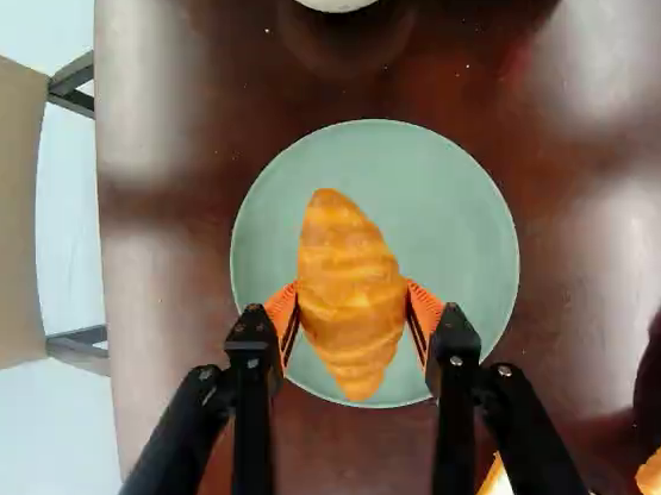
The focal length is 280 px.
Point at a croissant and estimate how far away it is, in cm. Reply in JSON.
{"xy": [353, 288], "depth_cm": 14.6}
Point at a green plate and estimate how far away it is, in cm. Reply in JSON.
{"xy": [442, 217], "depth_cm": 25.3}
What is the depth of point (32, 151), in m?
0.428
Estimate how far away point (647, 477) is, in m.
0.207
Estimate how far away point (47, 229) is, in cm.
110.8
